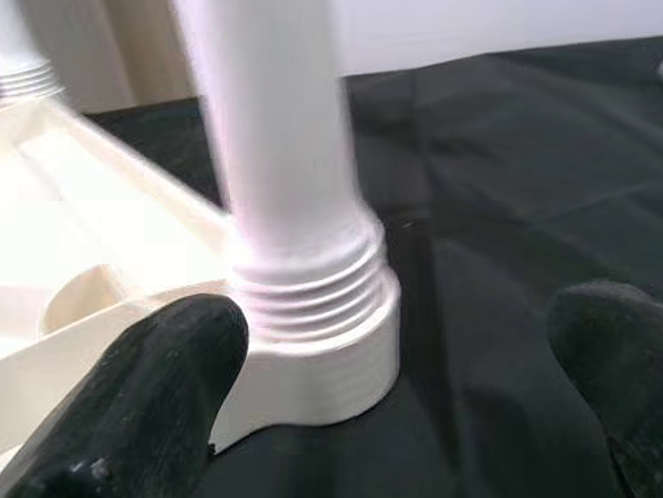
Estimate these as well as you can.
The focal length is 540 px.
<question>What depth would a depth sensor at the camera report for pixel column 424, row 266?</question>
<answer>about 20.0 cm</answer>
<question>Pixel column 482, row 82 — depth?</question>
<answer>about 37.8 cm</answer>
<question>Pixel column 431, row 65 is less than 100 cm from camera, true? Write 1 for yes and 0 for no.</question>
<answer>1</answer>
